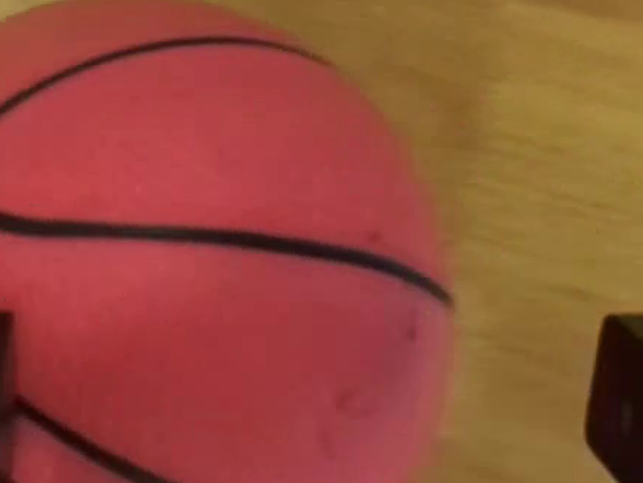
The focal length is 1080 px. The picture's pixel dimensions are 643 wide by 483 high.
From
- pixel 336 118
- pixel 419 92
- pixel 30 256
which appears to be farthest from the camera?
pixel 419 92

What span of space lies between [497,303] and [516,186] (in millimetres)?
31

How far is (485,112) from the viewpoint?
292 millimetres

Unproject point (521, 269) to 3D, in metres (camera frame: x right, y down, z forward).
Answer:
(0.050, 0.007, 0.297)

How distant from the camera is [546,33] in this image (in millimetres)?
296

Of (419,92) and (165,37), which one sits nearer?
(165,37)

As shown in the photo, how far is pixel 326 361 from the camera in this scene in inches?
6.49

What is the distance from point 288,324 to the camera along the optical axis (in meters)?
0.162

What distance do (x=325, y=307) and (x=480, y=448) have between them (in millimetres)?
145

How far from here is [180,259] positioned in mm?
156

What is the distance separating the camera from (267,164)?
16.4cm

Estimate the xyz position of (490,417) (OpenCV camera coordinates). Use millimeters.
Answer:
(42, 45, 297)

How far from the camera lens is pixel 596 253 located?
302 millimetres

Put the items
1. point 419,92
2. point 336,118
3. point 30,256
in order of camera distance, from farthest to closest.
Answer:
point 419,92, point 336,118, point 30,256

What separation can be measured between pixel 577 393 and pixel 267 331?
0.531 ft

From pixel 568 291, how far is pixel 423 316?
13.2 cm

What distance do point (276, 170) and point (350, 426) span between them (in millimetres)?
40

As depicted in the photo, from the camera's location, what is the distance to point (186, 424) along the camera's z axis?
6.19 inches

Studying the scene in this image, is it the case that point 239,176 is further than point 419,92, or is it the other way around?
point 419,92

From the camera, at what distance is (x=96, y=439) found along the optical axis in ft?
0.503

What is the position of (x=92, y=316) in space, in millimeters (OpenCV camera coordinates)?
(-33, 11, 153)
